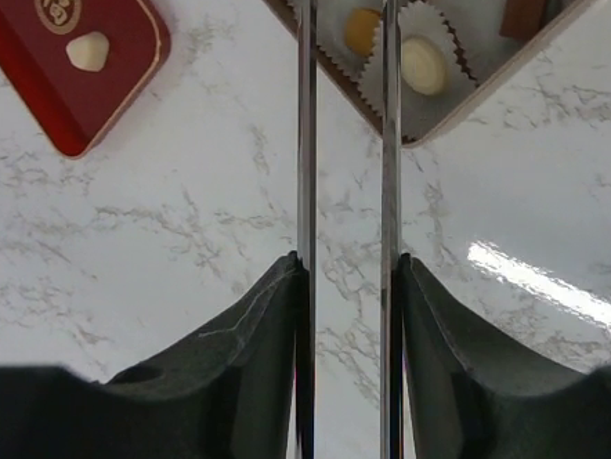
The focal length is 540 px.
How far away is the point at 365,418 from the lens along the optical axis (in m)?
0.44

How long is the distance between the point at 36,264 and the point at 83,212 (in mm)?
106

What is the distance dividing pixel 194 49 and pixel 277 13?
124 mm

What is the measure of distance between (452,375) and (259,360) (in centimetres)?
3.1

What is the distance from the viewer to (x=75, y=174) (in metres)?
0.52

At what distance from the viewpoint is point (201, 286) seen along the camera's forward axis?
1.597ft

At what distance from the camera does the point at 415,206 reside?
0.37 meters

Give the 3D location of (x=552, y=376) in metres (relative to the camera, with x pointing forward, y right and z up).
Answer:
(0.070, 0.033, -0.020)

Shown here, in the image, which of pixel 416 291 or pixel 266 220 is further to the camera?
pixel 266 220

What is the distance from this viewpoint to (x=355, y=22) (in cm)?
32.5

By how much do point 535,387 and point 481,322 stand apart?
0.03m

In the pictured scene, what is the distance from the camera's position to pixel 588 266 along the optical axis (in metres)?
0.32

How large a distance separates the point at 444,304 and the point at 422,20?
0.815 ft

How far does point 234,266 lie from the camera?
1.513ft

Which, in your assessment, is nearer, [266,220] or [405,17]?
[405,17]

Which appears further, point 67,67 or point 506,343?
point 67,67

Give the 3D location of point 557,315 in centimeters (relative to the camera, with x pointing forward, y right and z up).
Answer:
(34.0, 16.4, -5.6)

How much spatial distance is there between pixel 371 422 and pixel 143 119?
0.31 meters

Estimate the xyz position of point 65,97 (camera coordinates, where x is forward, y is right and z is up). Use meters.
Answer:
(0.497, -0.214, 0.119)

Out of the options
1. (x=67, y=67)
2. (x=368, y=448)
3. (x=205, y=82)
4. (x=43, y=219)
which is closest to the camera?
(x=205, y=82)

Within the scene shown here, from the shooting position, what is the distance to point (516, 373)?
0.237ft

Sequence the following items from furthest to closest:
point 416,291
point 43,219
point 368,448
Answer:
point 43,219 → point 368,448 → point 416,291

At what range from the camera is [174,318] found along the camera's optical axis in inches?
20.24
